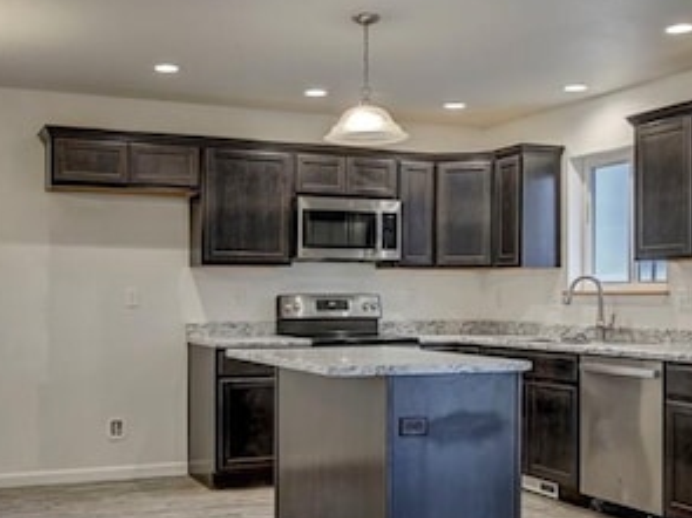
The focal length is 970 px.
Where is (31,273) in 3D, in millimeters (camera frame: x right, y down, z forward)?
(-1943, 89, 5962)

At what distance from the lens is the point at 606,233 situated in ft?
20.7

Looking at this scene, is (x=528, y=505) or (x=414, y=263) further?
(x=414, y=263)

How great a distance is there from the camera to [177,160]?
6.04m

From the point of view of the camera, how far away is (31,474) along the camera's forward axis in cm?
590

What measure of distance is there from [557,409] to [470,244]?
66.4 inches

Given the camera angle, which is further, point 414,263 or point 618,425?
point 414,263

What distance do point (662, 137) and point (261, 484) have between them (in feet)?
10.1

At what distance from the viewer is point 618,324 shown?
19.6 ft

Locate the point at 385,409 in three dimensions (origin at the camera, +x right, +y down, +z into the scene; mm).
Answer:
(153, 579, 3725)

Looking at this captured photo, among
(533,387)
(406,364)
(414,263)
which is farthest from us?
(414,263)

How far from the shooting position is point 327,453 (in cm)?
421

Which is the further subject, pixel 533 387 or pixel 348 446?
pixel 533 387

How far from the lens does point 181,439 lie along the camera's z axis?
249 inches

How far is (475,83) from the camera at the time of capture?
5.84m

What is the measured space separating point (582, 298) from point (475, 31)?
230 centimetres

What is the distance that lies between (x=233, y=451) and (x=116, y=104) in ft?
7.65

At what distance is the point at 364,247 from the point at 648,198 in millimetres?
1988

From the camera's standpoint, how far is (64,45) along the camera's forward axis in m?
4.89

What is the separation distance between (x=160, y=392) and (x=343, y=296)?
1419mm

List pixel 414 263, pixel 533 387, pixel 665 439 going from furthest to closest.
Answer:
pixel 414 263
pixel 533 387
pixel 665 439

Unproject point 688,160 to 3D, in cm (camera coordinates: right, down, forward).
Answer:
(174, -50, 503)

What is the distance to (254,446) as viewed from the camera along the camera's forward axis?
585cm
